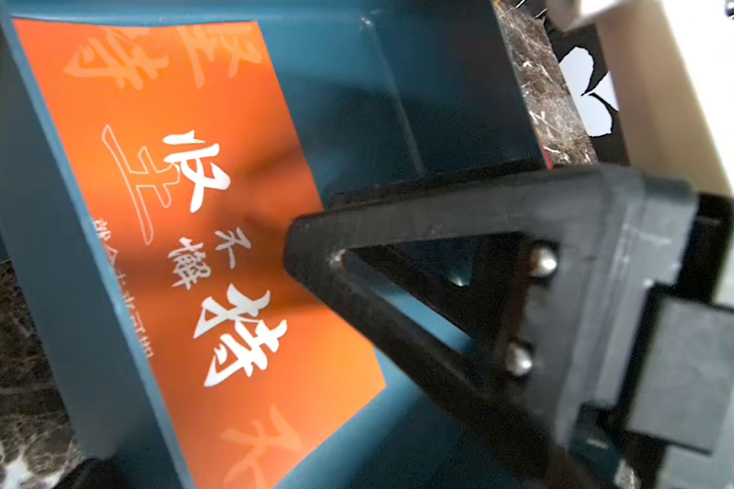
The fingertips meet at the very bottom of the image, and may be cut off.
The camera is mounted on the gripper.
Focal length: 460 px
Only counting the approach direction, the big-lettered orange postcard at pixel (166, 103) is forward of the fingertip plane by 8.1cm.
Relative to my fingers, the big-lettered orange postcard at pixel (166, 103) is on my left.
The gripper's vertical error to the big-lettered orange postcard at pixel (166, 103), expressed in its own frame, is 5.2cm up.
